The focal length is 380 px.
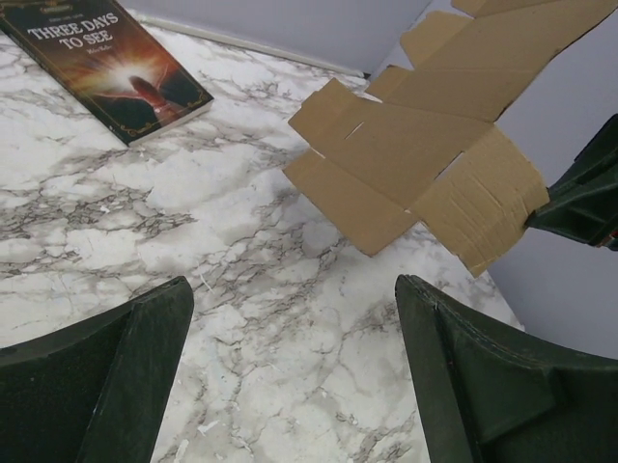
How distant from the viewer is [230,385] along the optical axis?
1.140 ft

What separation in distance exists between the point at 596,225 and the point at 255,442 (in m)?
0.356

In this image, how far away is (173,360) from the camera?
12.7 centimetres

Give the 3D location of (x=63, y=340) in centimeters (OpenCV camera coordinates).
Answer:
(-5.6, 2.3, 8.3)

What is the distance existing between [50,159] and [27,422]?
37.4 cm

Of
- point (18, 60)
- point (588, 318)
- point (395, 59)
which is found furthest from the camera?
point (395, 59)

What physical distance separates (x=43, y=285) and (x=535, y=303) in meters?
0.780

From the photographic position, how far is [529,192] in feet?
0.957

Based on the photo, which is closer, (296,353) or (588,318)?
(296,353)

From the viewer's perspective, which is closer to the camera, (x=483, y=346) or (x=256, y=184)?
(x=483, y=346)

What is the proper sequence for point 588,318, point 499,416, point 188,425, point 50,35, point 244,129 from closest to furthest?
point 499,416 → point 188,425 → point 50,35 → point 244,129 → point 588,318

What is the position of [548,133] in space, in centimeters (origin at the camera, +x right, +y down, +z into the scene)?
(43.2, -18.8, 68.4)

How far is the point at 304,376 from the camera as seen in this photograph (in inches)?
15.57

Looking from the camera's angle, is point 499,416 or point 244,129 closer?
point 499,416

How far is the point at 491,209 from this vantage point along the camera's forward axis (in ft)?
0.951

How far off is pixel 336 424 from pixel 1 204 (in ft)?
1.211

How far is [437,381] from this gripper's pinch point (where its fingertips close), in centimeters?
6.5

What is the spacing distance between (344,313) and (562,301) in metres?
0.479

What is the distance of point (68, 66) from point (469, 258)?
460mm

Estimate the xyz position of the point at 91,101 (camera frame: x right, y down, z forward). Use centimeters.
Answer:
(-24.0, -14.6, 40.7)

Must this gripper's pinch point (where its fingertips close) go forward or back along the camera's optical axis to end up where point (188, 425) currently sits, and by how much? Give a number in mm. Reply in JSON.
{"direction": "forward", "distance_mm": 162}

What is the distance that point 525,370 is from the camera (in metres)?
0.063

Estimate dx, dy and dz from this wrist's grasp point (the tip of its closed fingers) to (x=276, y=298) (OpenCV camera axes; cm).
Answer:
(-3.3, 5.1, 27.8)

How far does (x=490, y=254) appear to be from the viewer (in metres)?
0.309

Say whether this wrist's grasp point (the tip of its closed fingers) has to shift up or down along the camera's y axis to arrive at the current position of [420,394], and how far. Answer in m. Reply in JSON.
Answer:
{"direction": "down", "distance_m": 0.032}

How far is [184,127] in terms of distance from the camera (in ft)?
1.568

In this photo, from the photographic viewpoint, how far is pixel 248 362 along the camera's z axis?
369mm
